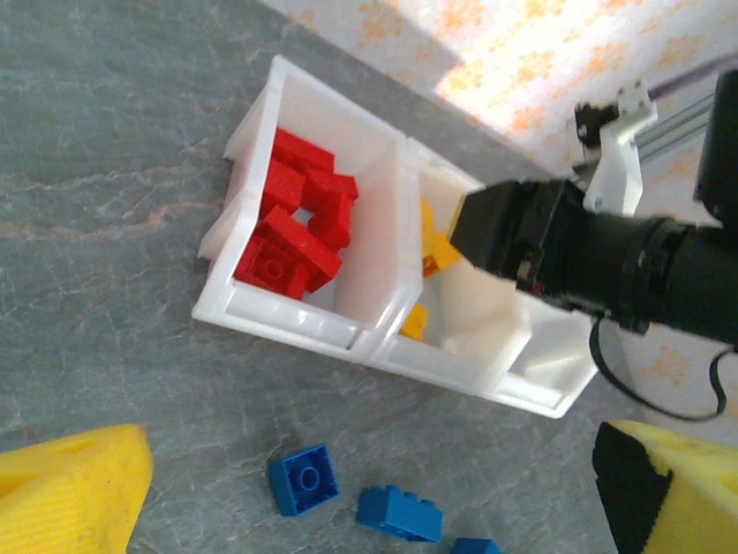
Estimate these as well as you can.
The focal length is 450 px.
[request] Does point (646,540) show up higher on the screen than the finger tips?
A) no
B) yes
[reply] A
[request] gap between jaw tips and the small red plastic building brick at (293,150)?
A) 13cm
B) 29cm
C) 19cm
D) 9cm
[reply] B
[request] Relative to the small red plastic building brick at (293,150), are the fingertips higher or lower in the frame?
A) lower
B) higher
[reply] A
